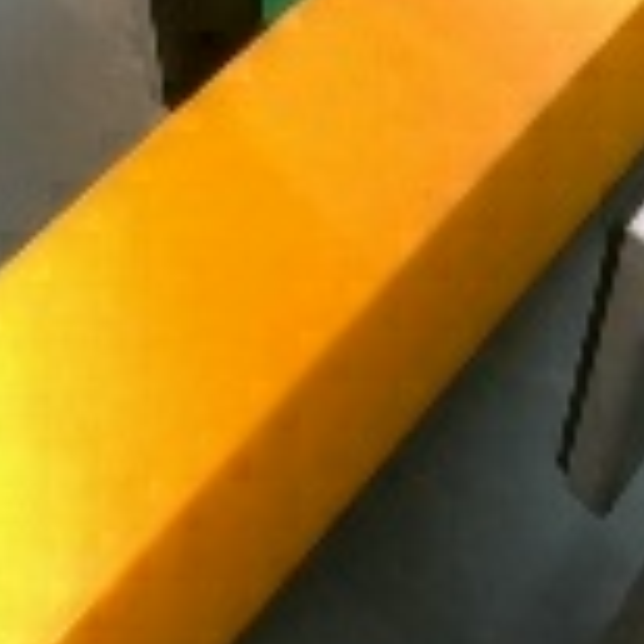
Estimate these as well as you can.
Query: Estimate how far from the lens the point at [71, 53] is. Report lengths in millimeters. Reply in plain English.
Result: I'd say 201 mm.
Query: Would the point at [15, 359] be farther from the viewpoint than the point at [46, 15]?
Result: No.
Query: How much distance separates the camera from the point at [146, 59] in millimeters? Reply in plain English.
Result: I'd say 164 mm.
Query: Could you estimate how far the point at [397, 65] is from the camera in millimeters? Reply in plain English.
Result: It's 145 mm away.
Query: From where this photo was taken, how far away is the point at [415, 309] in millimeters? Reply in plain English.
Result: It's about 135 mm away.
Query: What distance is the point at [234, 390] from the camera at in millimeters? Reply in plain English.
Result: Looks like 120 mm.
